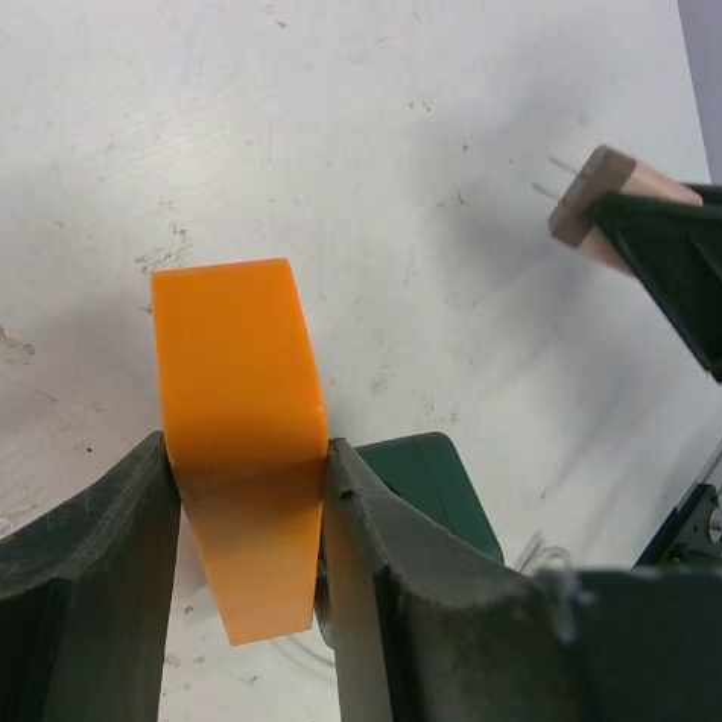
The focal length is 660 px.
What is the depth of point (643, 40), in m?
0.488
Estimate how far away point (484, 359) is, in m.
0.380
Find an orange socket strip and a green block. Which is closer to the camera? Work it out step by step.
Orange socket strip: at (243, 417), depth ≈ 12.2 cm
Green block: at (414, 462), depth ≈ 22.9 cm
Depths: 12.2 < 22.9
Answer: orange socket strip
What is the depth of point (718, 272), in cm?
25.4
